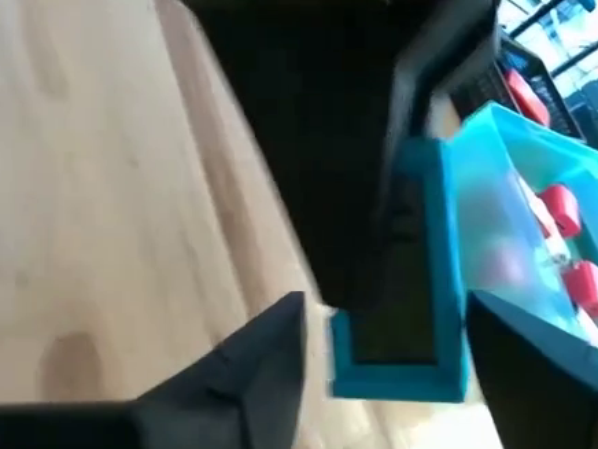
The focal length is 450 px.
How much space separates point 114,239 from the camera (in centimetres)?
17.2

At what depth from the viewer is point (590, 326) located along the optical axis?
31.5cm

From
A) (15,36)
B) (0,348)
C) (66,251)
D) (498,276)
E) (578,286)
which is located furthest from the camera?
(578,286)

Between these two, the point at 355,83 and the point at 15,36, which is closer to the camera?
the point at 355,83

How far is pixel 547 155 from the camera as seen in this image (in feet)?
1.212

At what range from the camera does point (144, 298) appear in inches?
6.63

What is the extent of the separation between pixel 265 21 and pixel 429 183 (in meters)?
0.050

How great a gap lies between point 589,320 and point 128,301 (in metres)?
0.328

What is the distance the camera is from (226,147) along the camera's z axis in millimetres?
222

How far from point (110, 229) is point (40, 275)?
28 mm

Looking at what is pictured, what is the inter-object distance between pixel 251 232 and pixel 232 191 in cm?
2.2

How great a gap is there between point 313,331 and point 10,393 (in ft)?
0.370

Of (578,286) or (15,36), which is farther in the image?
(578,286)

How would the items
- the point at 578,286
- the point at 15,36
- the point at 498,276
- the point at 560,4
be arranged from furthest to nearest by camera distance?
the point at 560,4, the point at 578,286, the point at 498,276, the point at 15,36

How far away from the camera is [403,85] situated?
0.089 metres

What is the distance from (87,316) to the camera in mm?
155

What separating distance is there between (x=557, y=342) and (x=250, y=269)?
0.473ft

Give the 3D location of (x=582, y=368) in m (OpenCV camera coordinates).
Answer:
(0.043, 0.022, 0.062)

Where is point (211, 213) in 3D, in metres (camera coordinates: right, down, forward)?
(-0.037, -0.005, 0.201)

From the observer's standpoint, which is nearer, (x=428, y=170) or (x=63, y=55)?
(x=428, y=170)

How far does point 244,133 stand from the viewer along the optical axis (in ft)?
0.767

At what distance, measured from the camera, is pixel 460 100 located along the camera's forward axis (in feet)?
1.291

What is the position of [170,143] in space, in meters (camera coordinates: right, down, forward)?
(-0.055, -0.036, 0.204)
